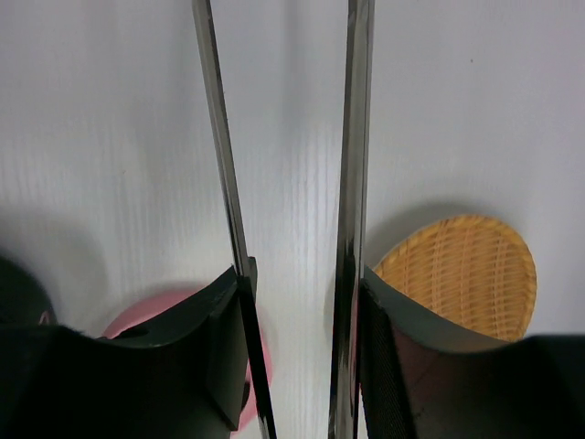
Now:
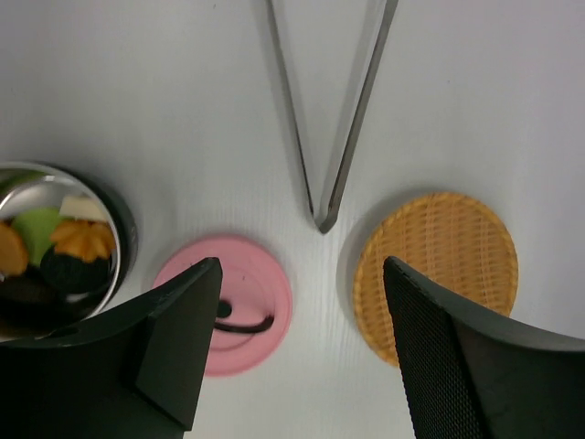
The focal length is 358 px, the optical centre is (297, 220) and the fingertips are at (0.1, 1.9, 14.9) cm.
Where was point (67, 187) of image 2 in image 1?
out of view
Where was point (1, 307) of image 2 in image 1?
out of view
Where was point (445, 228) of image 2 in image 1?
[456, 254]
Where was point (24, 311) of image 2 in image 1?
out of view
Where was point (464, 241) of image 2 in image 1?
[477, 266]
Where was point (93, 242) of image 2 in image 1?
out of view
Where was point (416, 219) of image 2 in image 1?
[422, 251]
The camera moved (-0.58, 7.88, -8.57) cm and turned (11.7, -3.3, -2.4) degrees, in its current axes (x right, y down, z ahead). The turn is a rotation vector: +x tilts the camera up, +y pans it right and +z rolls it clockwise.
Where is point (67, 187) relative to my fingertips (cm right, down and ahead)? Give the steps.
In image 1: out of view, so can't triangulate
Depth by eye ≈ 26.8 cm
Right of the camera ≈ -17.4 cm
Down from the camera ≈ -2.5 cm
From the fingertips = (right, down, depth) - fingertips = (-17.4, -2.5, 26.8) - (0.1, 1.9, 14.9) = (-17.5, -4.4, 11.9) cm
Between the fingers? no
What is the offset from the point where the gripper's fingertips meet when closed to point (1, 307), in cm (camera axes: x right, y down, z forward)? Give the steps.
In image 1: out of view, so can't triangulate
Depth by eye ≈ 25.2 cm
Right of the camera ≈ -21.1 cm
Down from the camera ≈ 6.3 cm
From the fingertips = (right, down, depth) - fingertips = (-21.1, 6.3, 25.2) - (0.1, 1.9, 14.9) = (-21.2, 4.4, 10.3) cm
Between the fingers? no
